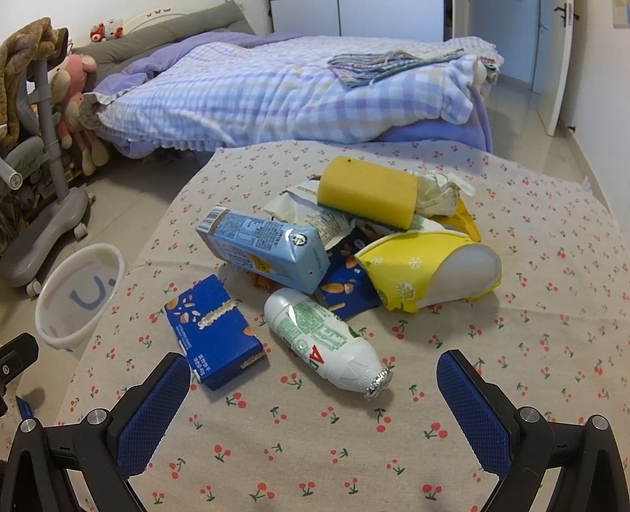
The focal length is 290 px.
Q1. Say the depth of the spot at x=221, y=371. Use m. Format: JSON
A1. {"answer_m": 0.201}

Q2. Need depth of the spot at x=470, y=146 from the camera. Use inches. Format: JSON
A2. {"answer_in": 16.3}

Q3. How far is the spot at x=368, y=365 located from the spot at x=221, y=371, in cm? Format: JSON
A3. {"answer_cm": 10.7}

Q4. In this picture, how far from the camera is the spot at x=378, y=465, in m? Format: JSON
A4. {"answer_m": 0.163}

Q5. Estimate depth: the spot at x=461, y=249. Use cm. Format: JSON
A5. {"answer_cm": 19.2}

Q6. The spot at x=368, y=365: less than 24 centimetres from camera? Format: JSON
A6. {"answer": true}

